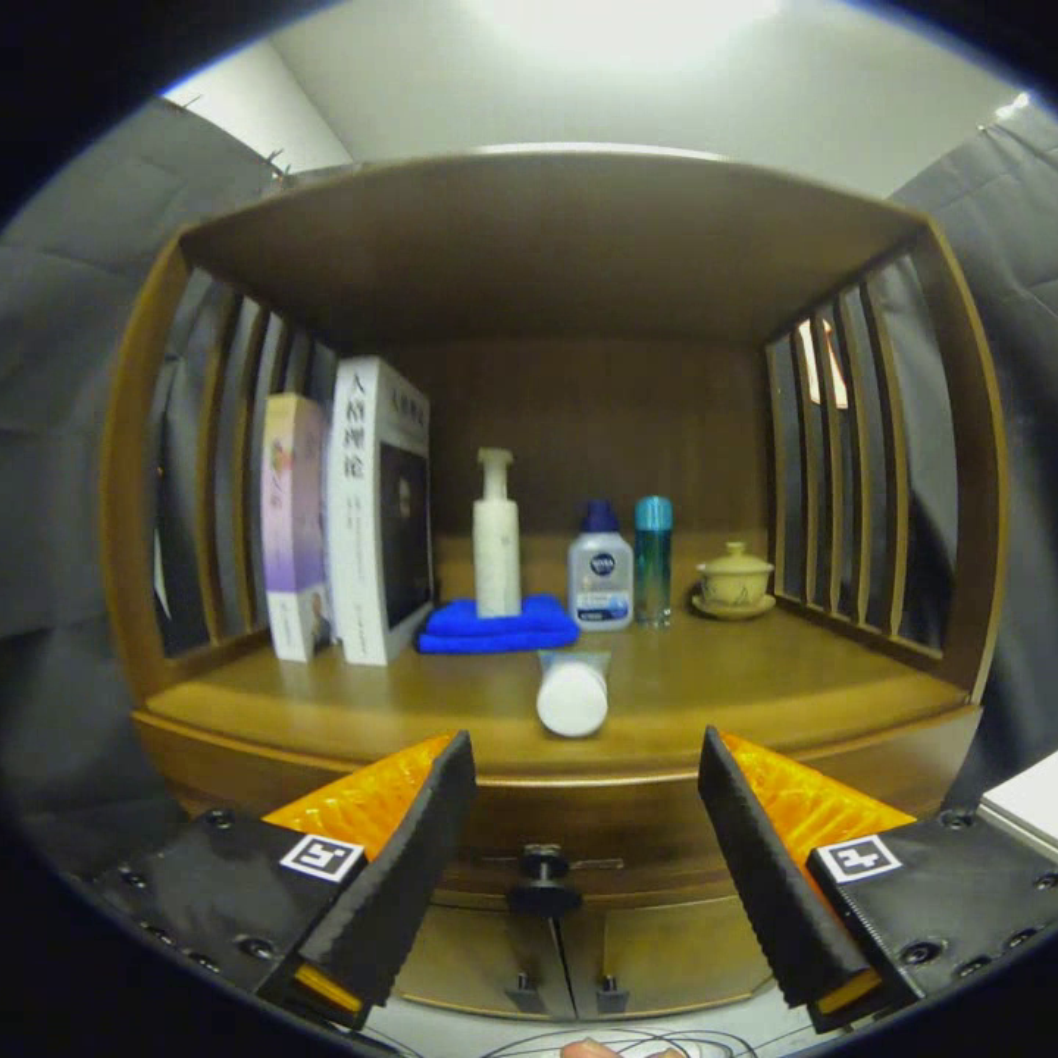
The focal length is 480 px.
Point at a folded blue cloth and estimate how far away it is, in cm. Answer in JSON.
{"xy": [497, 628], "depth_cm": 37.5}
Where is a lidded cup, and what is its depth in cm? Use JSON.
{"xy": [735, 578], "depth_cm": 45.2}
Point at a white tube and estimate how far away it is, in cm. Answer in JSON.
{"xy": [572, 695], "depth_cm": 22.6}
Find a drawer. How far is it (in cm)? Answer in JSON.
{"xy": [588, 867], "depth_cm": 19.3}
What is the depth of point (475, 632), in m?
0.370
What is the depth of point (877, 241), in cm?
24.7
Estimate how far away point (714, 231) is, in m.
0.275
